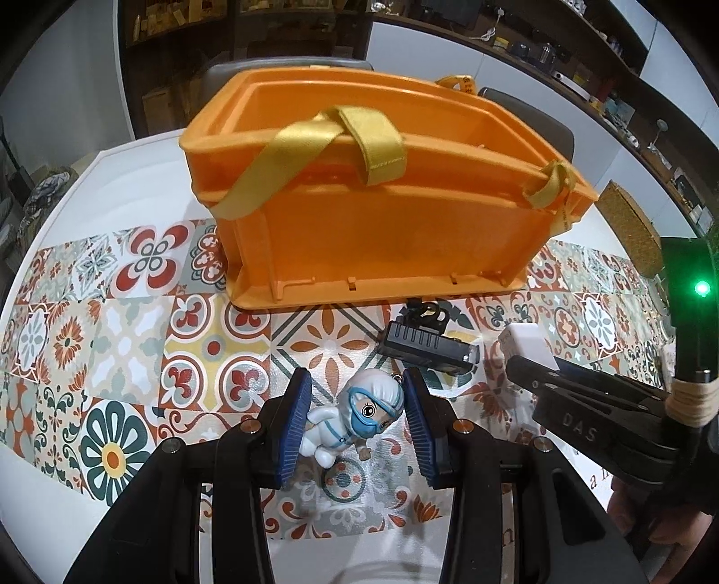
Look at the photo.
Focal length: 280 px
Compute the depth of point (548,160) in camera coordinates. I need it in m. Reply in plain English. The camera is 0.188m from point (548,160).
Point (281,73) — depth? I need it in m. Reply in plain English. Its depth is about 0.187m.
At what distance from the camera does the orange basket at (382,224) appear? I need it in m. Reply in plain English. It's 0.167m away.
For this image, determine the depth of point (344,339). I need it in m. Reply in plain English. Looks like 0.215m.
